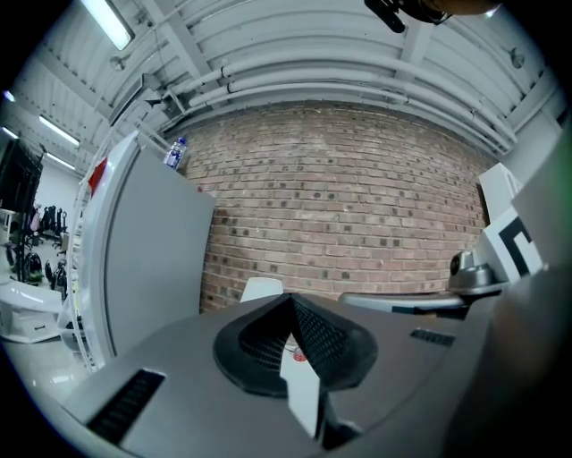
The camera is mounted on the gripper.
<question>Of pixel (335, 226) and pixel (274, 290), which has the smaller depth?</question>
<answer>pixel (274, 290)</answer>
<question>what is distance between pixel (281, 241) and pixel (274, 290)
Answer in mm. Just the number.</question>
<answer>260</answer>
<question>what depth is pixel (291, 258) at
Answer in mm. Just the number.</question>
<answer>671</answer>
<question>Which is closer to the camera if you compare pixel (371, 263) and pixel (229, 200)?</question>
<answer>pixel (371, 263)</answer>
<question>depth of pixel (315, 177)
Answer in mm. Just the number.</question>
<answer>752</answer>
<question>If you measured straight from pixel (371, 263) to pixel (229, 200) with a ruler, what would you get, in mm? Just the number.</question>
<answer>884</answer>
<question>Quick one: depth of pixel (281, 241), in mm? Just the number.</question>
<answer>698</answer>
